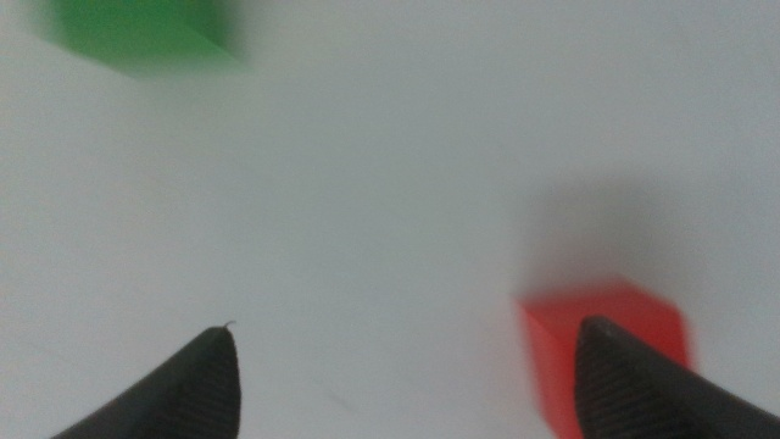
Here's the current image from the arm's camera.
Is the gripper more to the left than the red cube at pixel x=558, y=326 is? yes
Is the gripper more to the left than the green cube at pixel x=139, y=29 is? no
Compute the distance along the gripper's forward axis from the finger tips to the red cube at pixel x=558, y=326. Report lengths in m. approx. 0.088 meters
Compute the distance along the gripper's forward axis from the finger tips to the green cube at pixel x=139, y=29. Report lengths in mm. approx. 124 millimeters
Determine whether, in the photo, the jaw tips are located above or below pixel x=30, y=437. above
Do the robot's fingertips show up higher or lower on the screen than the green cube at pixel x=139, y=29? lower
